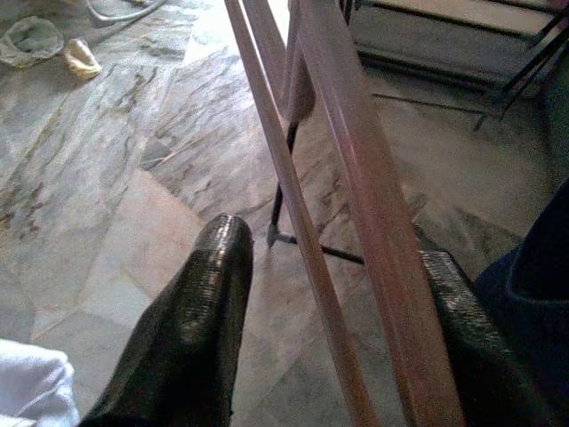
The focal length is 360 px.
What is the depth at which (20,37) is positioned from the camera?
1162mm

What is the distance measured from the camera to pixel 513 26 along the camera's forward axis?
3.075 feet

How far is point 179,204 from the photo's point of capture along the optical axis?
2.846 ft

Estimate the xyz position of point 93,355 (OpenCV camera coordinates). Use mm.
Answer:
(-358, 272, 673)

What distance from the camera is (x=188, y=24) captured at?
1297 mm

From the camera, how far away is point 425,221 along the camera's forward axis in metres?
0.88

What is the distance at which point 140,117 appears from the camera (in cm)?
102.0

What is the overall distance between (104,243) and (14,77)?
679 millimetres

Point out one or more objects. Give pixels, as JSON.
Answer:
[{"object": "pink hanger", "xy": [372, 188]}]

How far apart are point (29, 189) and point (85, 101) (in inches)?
12.53

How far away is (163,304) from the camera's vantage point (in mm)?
65

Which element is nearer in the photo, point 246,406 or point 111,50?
point 246,406

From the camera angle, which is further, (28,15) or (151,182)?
(28,15)

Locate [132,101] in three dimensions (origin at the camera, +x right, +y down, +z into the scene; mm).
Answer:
(-449, -317, 1055)

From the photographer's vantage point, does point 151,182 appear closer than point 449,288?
No

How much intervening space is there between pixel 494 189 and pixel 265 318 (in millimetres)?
685

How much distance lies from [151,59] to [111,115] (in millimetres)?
277

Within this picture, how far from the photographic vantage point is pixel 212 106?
1.07 m
